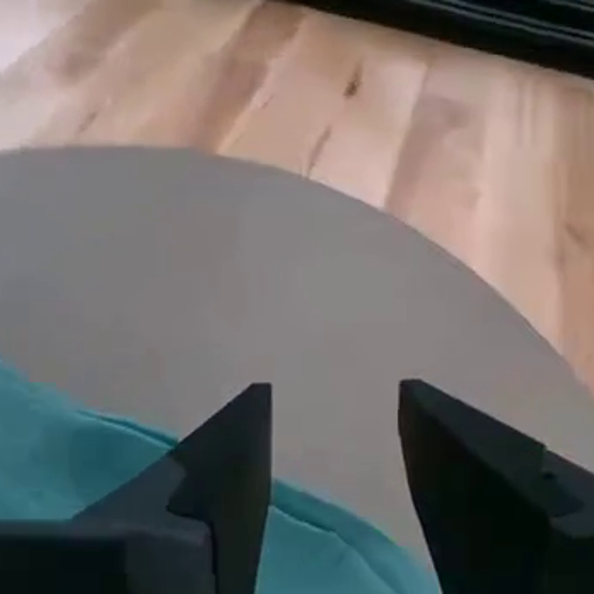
Question: What lateral correction lines the TCP up with the placemat located at [239, 272]? Use a full sentence.
Answer: The lateral offset of the placemat located at [239, 272] from the gripper fingertips is 27 mm left.

Question: Advance the TCP 300 mm along its approach direction: would it remain short of the placemat located at [239, 272]?
Answer: no

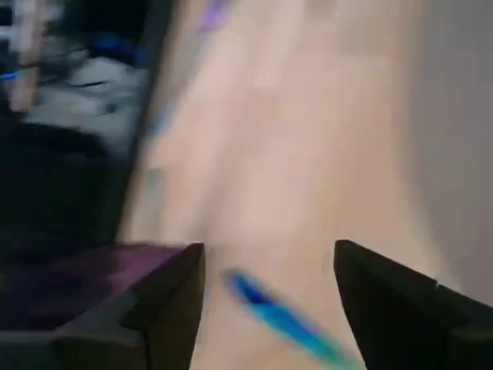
Question: What lateral correction lines the TCP up with the blue utensil located at [284, 317]? Use a full sentence.
Answer: The lateral offset of the blue utensil located at [284, 317] from the gripper fingertips is 23 mm right.

Question: Advance the TCP 48 mm along its approach direction: would it remain short of the blue utensil located at [284, 317]?
Answer: yes

